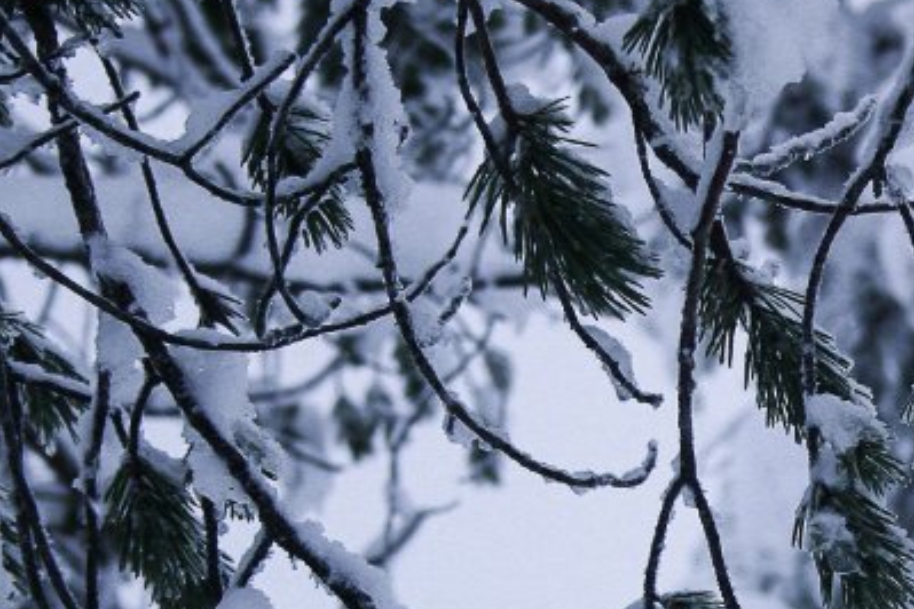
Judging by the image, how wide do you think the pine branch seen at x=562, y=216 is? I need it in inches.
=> 2.0 in
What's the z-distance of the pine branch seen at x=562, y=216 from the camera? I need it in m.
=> 1.034 m
